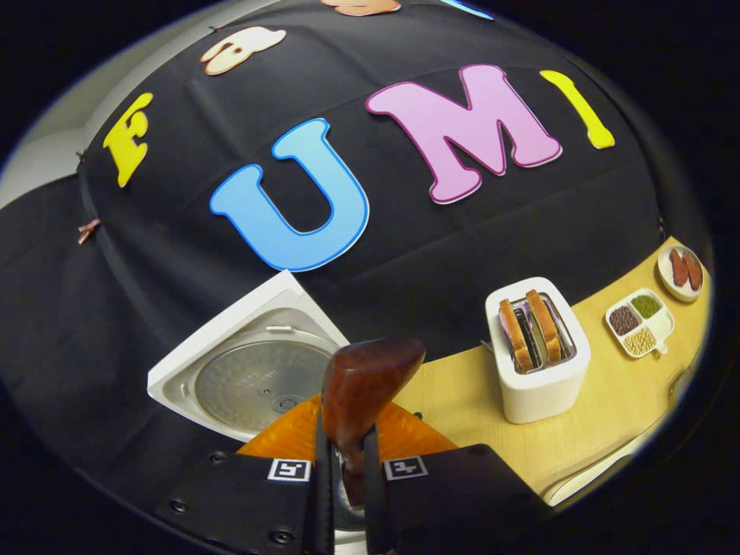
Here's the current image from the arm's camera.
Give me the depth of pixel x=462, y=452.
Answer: 6.5 cm.
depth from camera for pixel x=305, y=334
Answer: 22.2 cm.
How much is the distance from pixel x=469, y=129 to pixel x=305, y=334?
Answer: 50.0 cm.
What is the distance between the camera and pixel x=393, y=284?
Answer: 55.2 cm.
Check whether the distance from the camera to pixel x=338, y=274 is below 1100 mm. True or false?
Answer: True.
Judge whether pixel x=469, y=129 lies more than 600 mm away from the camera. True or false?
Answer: False.
